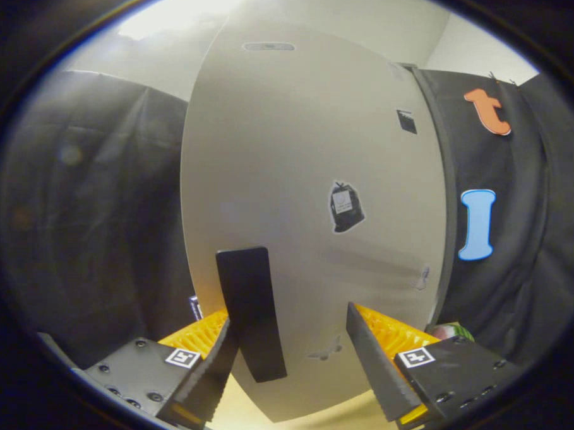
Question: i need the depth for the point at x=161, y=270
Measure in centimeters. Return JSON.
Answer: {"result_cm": 73.0}

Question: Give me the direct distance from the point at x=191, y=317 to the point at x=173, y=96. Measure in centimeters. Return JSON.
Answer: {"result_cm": 123.5}

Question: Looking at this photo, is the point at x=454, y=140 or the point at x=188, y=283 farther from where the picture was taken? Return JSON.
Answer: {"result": "point at x=188, y=283"}

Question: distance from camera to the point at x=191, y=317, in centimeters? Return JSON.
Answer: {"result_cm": 78.3}

